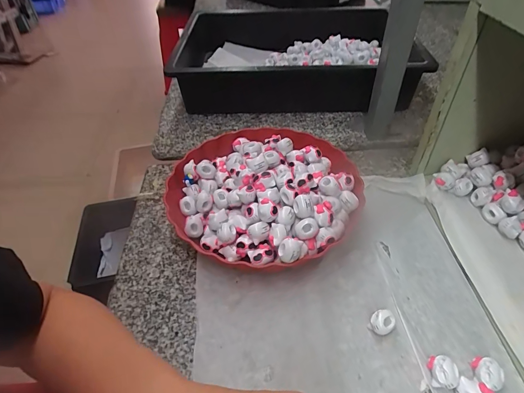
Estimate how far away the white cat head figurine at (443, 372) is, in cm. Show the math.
Opposite edges: (442, 354), (442, 387)
Physical span ~ 2.9 cm
Span in pixels = 387 - 354 = 33 px
Focal length ~ 330 px
Depth = focal length * physical span / span in pixels = 330 * 2.9 / 33 = 29.0 cm
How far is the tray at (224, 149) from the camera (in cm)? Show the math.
Opposite edges: (163, 198), (365, 198)
Physical span ~ 26.4 cm
Span in pixels = 365 - 163 = 202 px
Depth = focal length * physical span / span in pixels = 330 * 26.4 / 202 = 43.1 cm
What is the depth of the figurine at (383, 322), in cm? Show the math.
Opposite edges: (367, 325), (395, 325)
Physical span ~ 2.8 cm
Span in pixels = 395 - 367 = 28 px
Depth = focal length * physical span / span in pixels = 330 * 2.8 / 28 = 33.0 cm
